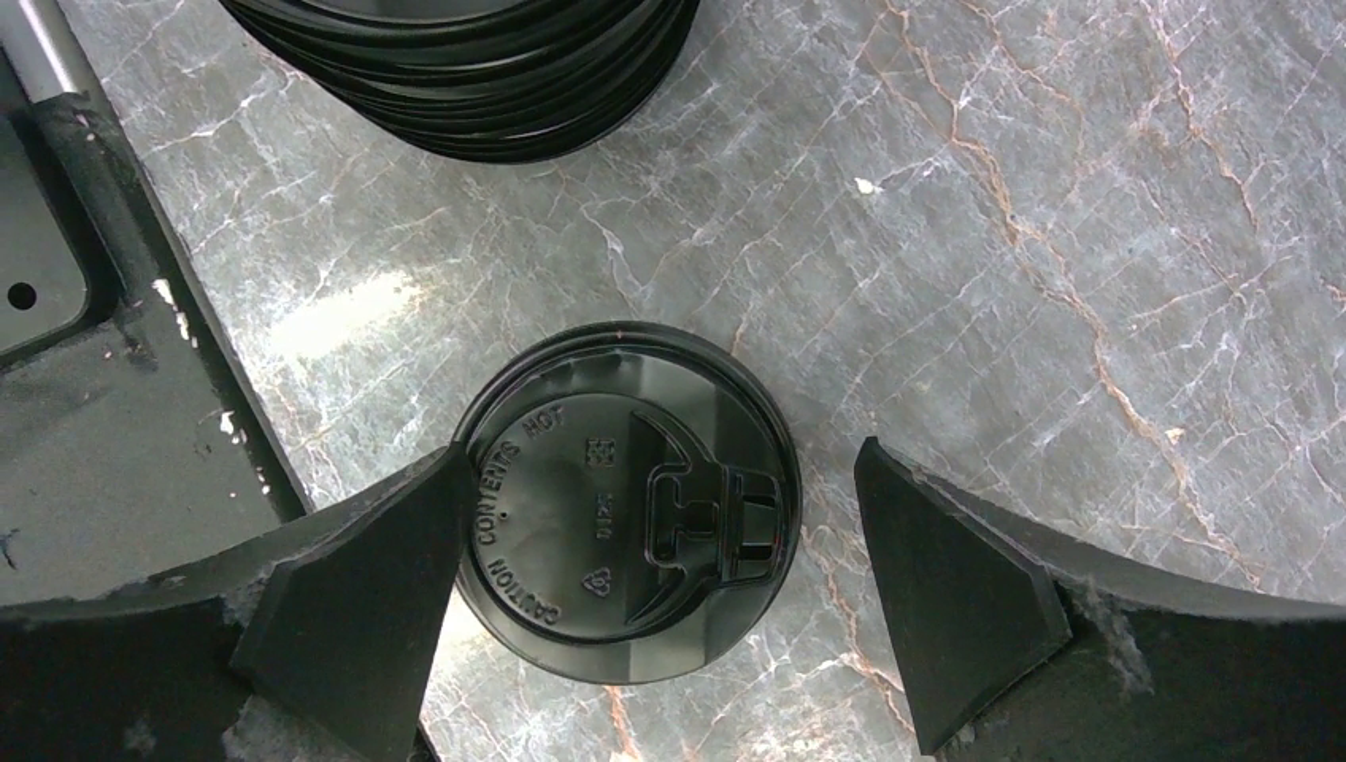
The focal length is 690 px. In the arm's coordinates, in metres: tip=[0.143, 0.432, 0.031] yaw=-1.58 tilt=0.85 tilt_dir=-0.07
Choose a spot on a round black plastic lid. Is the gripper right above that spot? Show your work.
Round black plastic lid: at (624, 432)
Spot straight below the gripper: (662, 460)
Offset right in the image ≈ -0.008 m
Offset up in the image ≈ 0.007 m
Image right, in the arm's axes = (cos(yaw), sin(yaw)) = (cos(-1.58), sin(-1.58)) = (-0.009, -1.000)
Image up, in the arm's axes = (-sin(yaw), cos(yaw)) = (1.000, -0.009)
Move = offset right × image right + offset up × image up = -0.008 × (-0.009, -1.000) + 0.007 × (1.000, -0.009) = (0.007, 0.008) m
Target = tip + move = (0.143, 0.432) + (0.007, 0.008) = (0.150, 0.440) m
Length of the move = √(0.007² + 0.008²) = 0.011 m
Lined up (within 0.02 m)? 0.011 < 0.02, so yes
